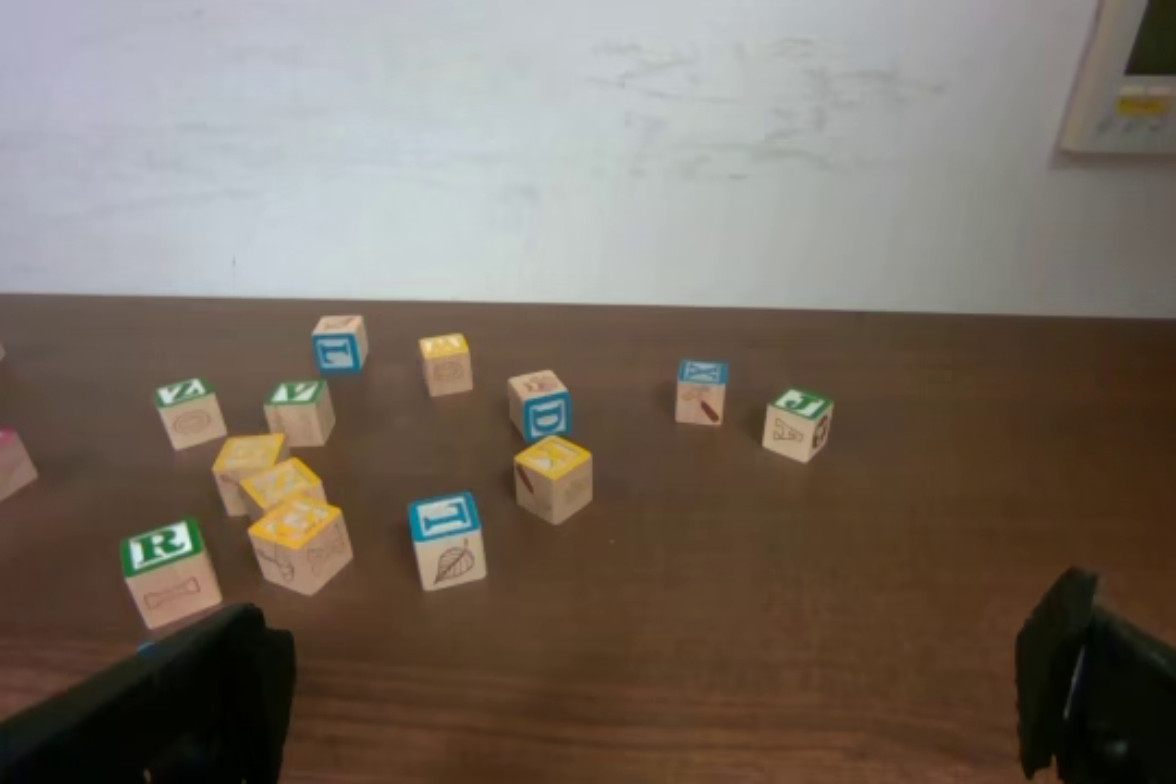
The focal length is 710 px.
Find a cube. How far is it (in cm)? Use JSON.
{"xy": [447, 545], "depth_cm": 32.3}
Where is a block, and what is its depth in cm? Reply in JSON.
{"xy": [168, 567], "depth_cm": 30.3}
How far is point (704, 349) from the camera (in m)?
0.555
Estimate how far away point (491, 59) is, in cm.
53.4
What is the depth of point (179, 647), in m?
0.075
